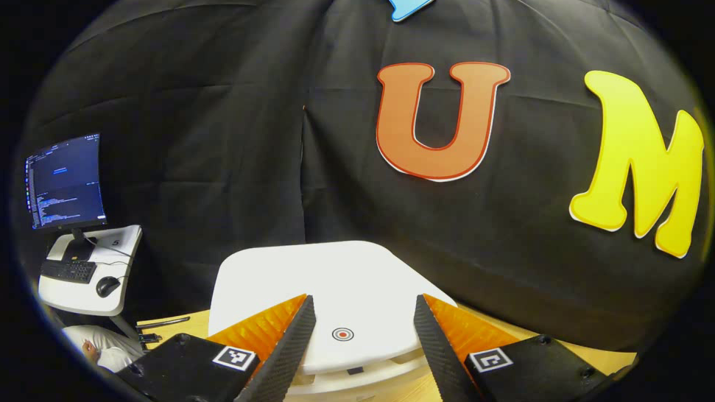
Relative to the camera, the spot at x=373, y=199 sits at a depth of 0.588 meters.
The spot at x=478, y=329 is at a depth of 0.092 meters.
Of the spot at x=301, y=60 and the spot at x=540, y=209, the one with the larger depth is the spot at x=301, y=60.
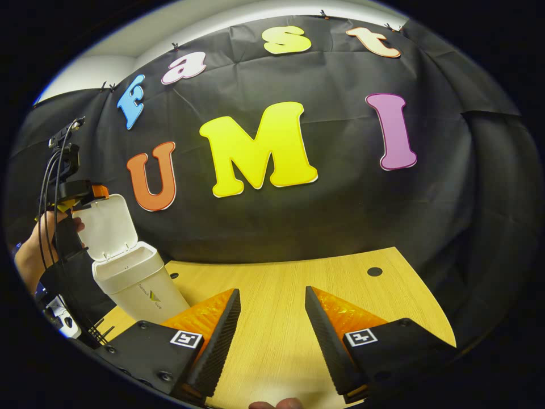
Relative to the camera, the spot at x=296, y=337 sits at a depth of 0.340 meters.
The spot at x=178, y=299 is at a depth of 0.384 meters.
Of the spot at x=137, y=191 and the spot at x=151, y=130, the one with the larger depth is the spot at x=137, y=191.
